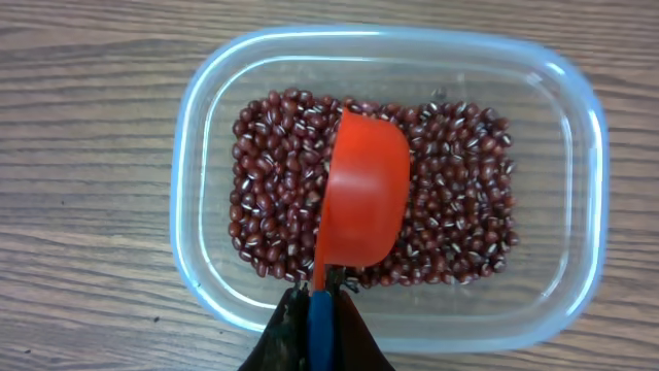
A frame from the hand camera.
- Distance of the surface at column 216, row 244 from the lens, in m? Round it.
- Around 0.19 m.
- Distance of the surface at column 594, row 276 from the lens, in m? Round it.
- Around 0.12 m.
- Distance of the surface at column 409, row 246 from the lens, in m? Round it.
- Around 0.17 m.
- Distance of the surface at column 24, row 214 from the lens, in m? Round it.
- Around 0.20 m.
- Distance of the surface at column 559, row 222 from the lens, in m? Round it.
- Around 0.19 m.
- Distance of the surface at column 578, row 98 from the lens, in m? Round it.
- Around 0.12 m.
